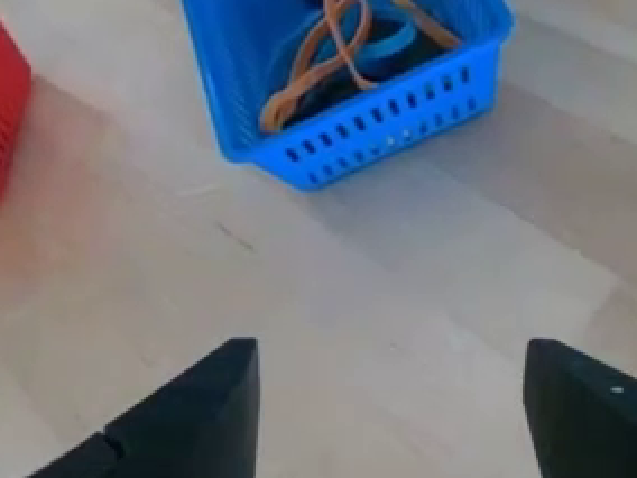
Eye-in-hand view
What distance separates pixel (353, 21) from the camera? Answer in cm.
The camera is 30.9 centimeters from pixel (353, 21).

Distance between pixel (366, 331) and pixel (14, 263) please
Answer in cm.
18.9 centimeters

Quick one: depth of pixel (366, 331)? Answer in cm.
28.1 centimeters, roughly.

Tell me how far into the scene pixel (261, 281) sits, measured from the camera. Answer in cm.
Maybe 30.7 centimeters.

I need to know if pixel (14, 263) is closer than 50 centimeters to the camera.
Yep

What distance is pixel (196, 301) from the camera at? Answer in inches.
Around 12.4 inches.

